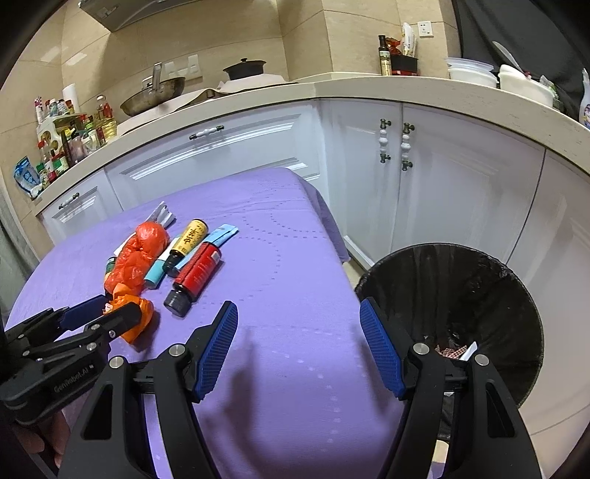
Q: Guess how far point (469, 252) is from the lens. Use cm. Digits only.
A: 26.9
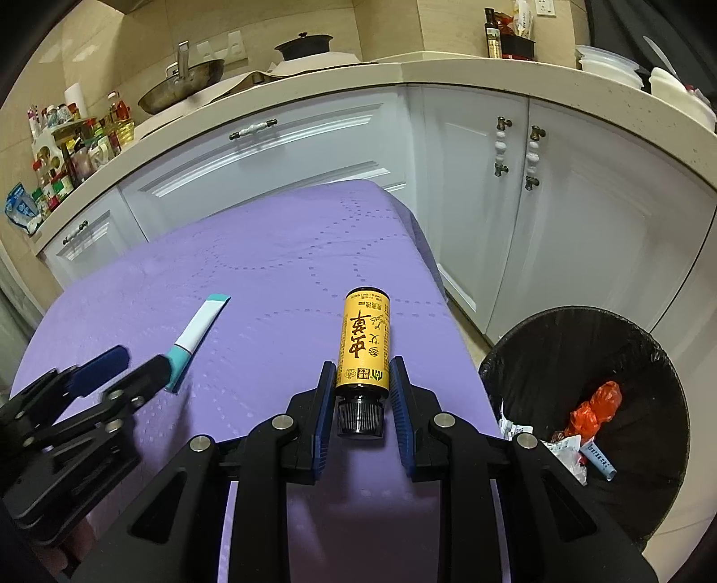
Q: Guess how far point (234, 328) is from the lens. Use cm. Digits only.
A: 17.8
